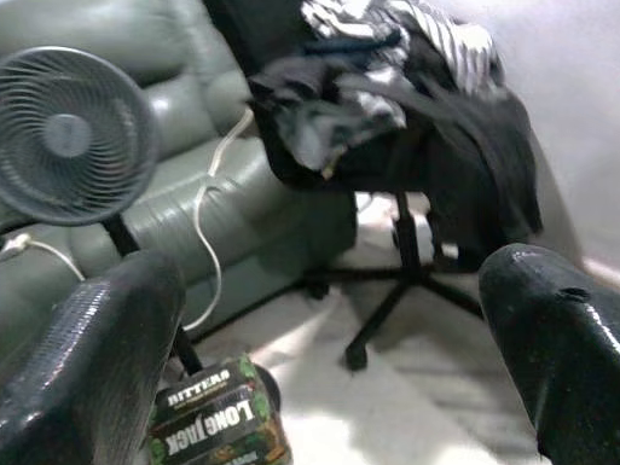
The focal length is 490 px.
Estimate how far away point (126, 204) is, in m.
0.701
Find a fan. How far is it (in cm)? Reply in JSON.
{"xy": [63, 138], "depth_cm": 65.7}
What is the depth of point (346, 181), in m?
0.883
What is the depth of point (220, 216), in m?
1.049
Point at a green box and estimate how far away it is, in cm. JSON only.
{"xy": [213, 435], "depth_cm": 84.2}
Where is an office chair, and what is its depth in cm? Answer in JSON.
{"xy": [400, 138], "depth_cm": 80.4}
